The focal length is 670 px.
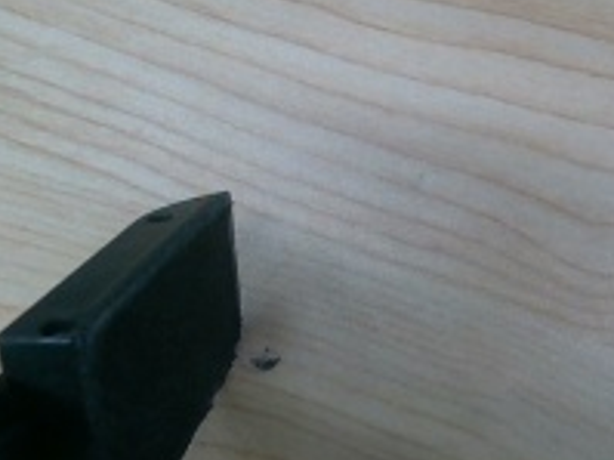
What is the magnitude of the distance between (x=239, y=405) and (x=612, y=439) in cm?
5.3

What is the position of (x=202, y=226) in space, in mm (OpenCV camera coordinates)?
(-12, 0, 83)

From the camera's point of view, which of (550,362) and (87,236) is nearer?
(550,362)

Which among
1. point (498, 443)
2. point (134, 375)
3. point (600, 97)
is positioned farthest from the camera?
point (600, 97)

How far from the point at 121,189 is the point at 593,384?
0.08 metres

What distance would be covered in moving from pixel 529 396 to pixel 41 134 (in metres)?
0.10

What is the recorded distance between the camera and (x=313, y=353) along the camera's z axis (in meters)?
0.10

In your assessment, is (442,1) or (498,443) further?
(442,1)

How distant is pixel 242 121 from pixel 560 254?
0.197 ft

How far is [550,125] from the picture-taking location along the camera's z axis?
0.366 ft

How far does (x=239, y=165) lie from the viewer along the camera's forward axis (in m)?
0.12

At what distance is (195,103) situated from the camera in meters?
0.13

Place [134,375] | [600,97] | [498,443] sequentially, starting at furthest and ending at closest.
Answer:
[600,97] → [498,443] → [134,375]

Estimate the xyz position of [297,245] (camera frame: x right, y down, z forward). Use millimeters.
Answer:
(-1, 2, 111)

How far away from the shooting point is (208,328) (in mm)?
85

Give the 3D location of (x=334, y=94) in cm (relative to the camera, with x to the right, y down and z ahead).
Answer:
(0.5, -2.5, 12.2)

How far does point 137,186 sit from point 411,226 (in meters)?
0.05

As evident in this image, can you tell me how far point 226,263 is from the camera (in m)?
0.09

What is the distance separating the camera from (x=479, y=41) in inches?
4.79

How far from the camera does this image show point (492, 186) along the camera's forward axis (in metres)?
0.11

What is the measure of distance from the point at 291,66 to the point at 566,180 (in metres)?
0.06

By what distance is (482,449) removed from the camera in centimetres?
9.2

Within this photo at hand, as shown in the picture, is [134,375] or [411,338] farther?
[411,338]
